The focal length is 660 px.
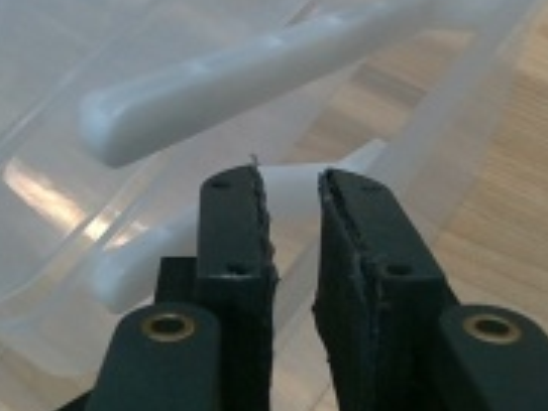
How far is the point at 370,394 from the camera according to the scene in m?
0.078

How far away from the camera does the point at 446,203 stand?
22.3 cm

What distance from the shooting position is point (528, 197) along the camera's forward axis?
0.232 metres

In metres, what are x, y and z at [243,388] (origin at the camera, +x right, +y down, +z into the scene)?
(-0.004, 0.022, 0.079)

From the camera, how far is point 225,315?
0.256 ft

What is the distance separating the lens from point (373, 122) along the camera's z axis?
0.251m

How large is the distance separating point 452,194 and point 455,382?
0.163 meters

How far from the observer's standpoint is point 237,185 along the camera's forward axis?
103 millimetres

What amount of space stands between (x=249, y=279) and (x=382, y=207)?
0.025m

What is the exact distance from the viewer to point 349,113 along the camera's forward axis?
0.832 feet

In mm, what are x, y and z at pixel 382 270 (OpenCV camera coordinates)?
(12, 7, 77)

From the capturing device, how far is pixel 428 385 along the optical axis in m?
0.077

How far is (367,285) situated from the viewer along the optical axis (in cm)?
8.1

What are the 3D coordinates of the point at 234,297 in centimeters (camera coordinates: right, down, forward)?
(-0.5, 1.1, 7.8)
